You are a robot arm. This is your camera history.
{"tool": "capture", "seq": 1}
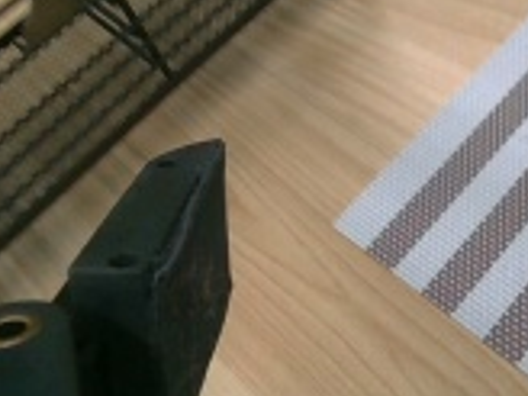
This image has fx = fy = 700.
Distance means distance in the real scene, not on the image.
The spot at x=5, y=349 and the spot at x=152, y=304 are 1.3cm apart.
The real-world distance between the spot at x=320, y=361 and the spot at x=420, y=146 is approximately 7.7cm.
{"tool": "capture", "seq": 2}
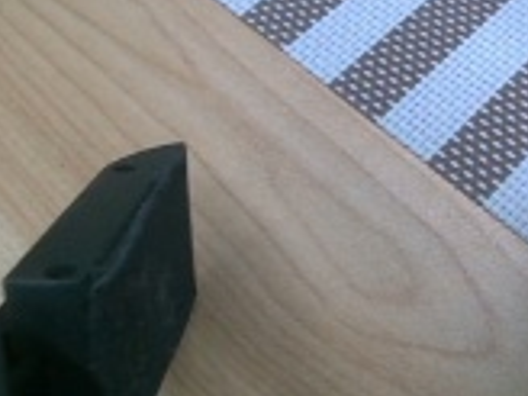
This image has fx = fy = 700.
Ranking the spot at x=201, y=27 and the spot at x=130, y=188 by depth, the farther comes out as the spot at x=201, y=27.
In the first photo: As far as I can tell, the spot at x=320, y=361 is 20.5cm from the camera.
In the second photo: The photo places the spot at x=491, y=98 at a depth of 11.7cm.
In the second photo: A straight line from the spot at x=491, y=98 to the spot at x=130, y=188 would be 6.7cm long.
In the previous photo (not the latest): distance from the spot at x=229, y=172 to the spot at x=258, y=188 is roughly 1.4cm
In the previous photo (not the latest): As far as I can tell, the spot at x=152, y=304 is 7.1cm from the camera.
